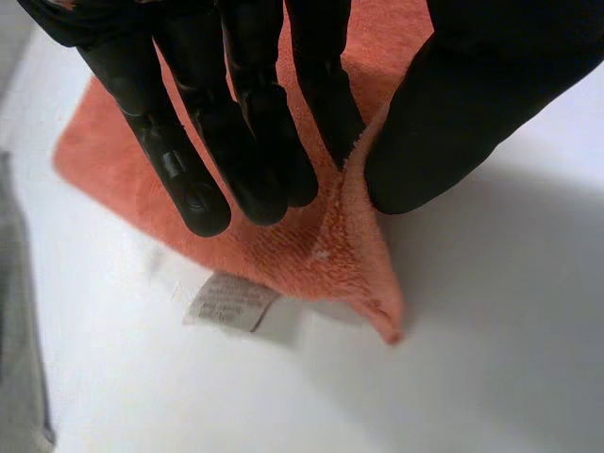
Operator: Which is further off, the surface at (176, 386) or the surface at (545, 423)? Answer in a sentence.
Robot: Between the surface at (176, 386) and the surface at (545, 423), the object deeper in the scene is the surface at (176, 386).
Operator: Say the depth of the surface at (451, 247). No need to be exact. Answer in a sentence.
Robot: The surface at (451, 247) is at a depth of 16 centimeters.
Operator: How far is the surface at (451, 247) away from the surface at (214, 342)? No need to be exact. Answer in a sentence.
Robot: The actual distance between the surface at (451, 247) and the surface at (214, 342) is close to 13 centimeters.
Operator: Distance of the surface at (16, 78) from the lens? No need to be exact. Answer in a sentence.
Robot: Along the camera's viewing axis, the surface at (16, 78) is 56 centimeters out.
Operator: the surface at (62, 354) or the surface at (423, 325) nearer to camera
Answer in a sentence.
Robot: When the surface at (62, 354) and the surface at (423, 325) are compared by distance to the camera, the closer is the surface at (423, 325).
